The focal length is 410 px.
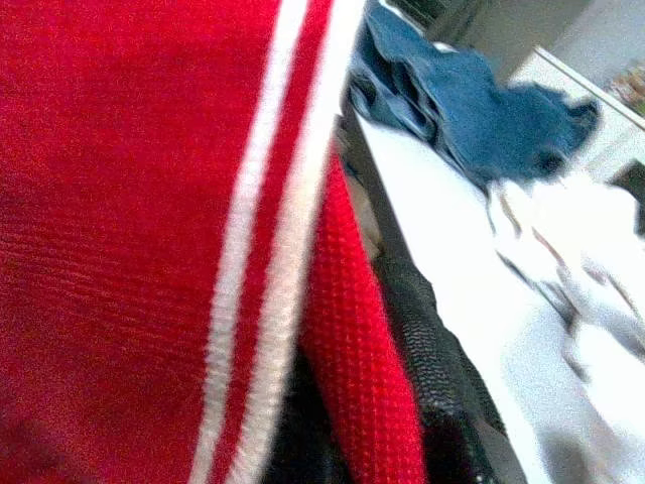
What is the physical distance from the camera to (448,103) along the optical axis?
40.7cm

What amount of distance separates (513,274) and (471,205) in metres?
0.09

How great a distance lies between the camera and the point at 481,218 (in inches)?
14.41

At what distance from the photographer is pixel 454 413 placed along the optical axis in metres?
0.06

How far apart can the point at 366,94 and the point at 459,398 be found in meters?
0.38

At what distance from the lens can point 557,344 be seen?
26.3cm

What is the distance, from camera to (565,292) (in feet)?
0.94

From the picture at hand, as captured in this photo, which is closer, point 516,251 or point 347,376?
point 347,376

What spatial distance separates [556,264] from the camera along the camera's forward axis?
30.9 cm

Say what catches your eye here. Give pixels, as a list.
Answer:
- red knit (122, 232)

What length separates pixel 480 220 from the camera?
0.36m

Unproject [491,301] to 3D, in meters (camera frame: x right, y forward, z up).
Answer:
(0.112, 0.271, -0.042)

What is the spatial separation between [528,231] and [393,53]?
22.4cm

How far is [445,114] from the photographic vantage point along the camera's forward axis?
401 millimetres

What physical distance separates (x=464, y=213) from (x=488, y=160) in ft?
0.27

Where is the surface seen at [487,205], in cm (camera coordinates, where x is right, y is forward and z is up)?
(15.5, 38.3, 3.2)

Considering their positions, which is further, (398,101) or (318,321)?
(398,101)

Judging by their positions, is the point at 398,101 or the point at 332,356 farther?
the point at 398,101
